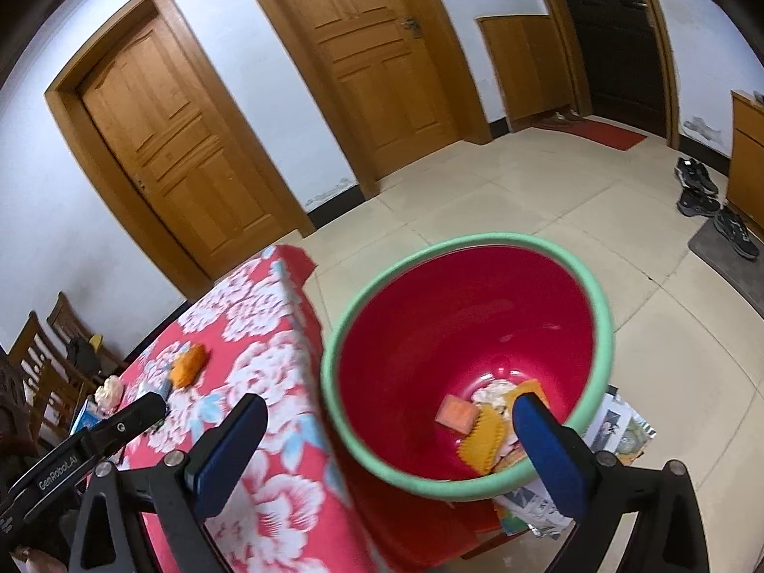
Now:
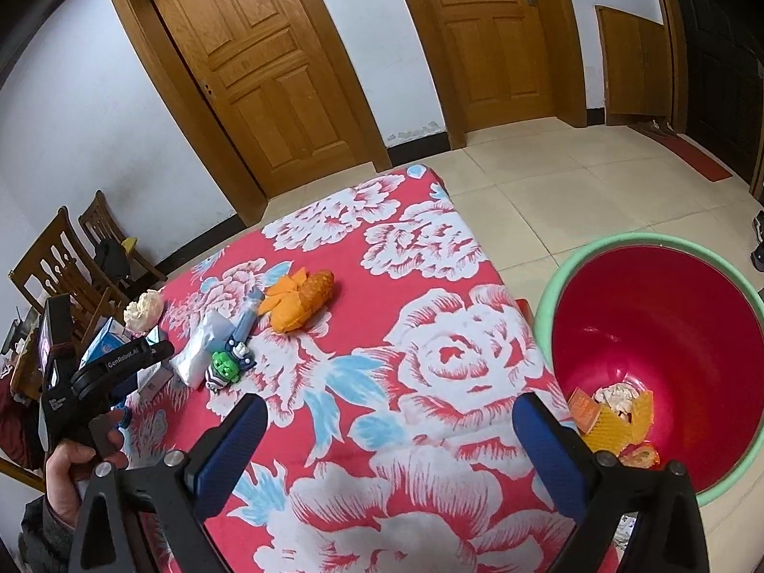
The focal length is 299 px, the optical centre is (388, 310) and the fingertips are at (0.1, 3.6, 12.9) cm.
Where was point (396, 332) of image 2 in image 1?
[231, 375]
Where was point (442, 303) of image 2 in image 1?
[254, 352]
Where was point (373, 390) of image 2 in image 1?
[217, 412]
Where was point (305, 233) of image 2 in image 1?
[200, 318]
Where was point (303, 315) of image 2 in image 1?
[187, 375]
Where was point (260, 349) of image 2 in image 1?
[173, 401]
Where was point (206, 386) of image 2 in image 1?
[147, 431]
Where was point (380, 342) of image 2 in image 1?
[223, 383]
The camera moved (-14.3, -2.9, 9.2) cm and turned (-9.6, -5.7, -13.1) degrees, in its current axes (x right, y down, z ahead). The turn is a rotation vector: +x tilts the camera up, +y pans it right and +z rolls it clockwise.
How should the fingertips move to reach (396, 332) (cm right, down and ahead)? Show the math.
Match in image 1: (231, 375)
Lens distortion: too large to triangulate
Depth ≈ 19.6 cm
Right of the camera = (x - centre x) * depth / focal length = (396 - 388) * 19.6 / 299 = 0.5 cm
Down from the camera = (y - centre y) * depth / focal length = (332 - 310) * 19.6 / 299 = 1.4 cm
Offset = (right, down, depth) - fingertips = (0.5, 1.4, 19.6) - (0.1, 3.6, 12.9) = (0.4, -2.2, 6.7) cm
Between the fingers? no
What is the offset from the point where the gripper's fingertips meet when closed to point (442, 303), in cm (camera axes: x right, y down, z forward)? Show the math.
Match in image 1: (254, 352)
Lens distortion: too large to triangulate
Depth ≈ 19.8 cm
Right of the camera = (x - centre x) * depth / focal length = (442 - 388) * 19.8 / 299 = 3.6 cm
Down from the camera = (y - centre y) * depth / focal length = (303 - 310) * 19.8 / 299 = -0.5 cm
Offset = (right, down, depth) - fingertips = (3.6, -0.5, 19.8) - (0.1, 3.6, 12.9) = (3.5, -4.1, 6.9) cm
Between the fingers? no
